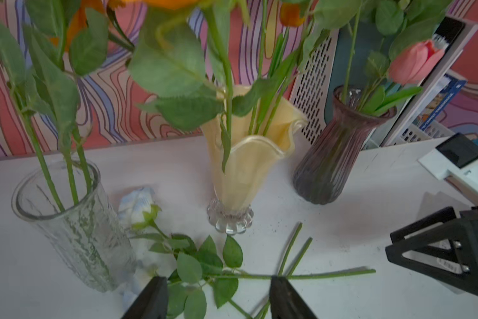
<question>Is the separation between the purple vase at x=326, y=165 and the tool tip below 27 cm? Reply YES or NO.</question>
<answer>NO</answer>
<question>Which way is the green flower stem at x=85, y=170 from the fingertips, left or right, and how far? Give it in centimeters. A rough figure will do.</question>
<answer>left: 14 cm</answer>
<question>does the thin green stem at x=343, y=96 fall within 90 cm of gripper tips
Reply YES or NO.</question>
<answer>YES</answer>
<question>Is 10 cm more than the distance from the fingertips to the yellow vase at x=257, y=151? Reply YES or NO.</question>
<answer>NO</answer>
<question>depth of the green flower stem at x=85, y=170
Give it in centimeters. A rough figure will do.</question>
<answer>about 23 cm</answer>
